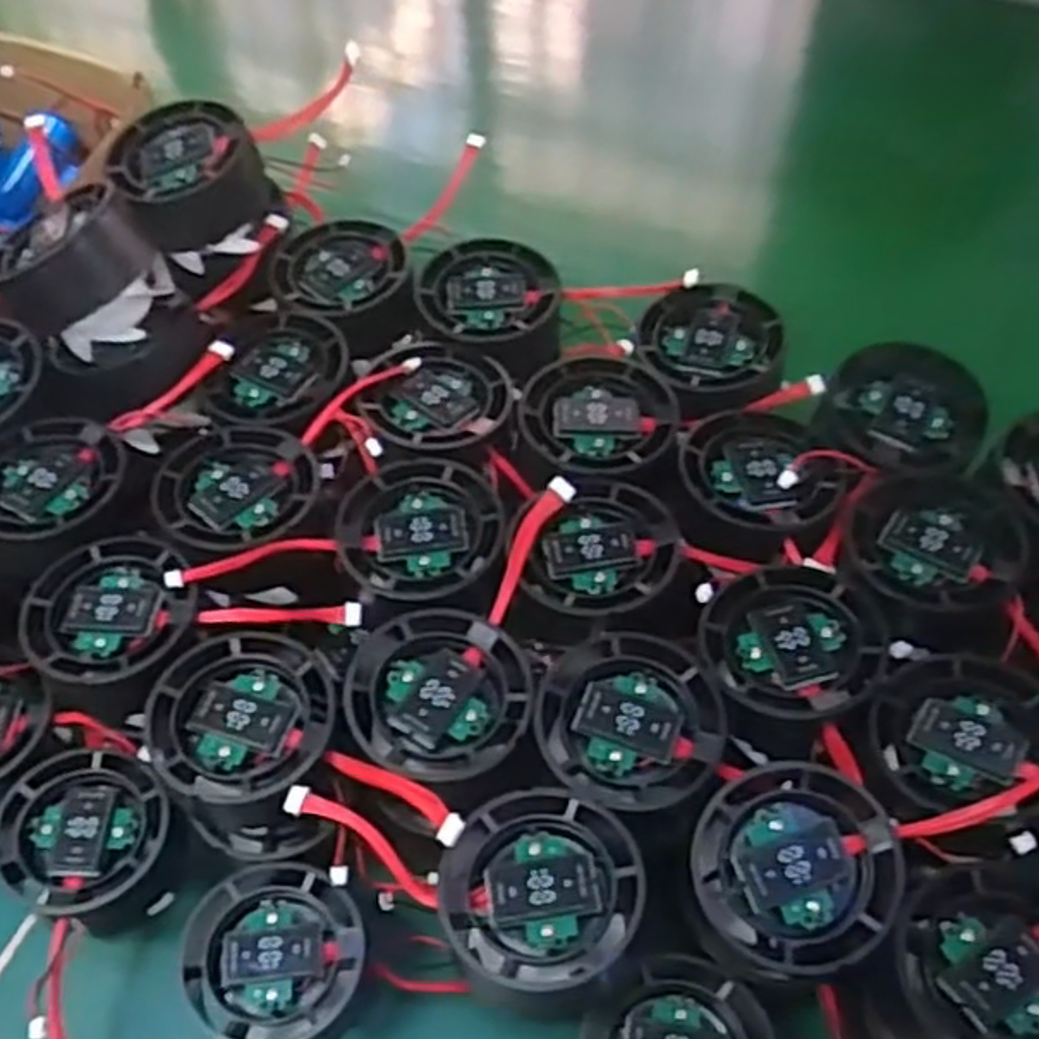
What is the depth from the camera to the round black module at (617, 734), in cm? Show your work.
Edges: (532, 720), (726, 720)
Real size across the line of sight: about 5.5 cm
Apparent size = 726 - 532 = 194 px
Focal length: about 1070 px
Depth = focal length * real size / apparent size = 1070 * 5.5 / 194 = 30.3 cm
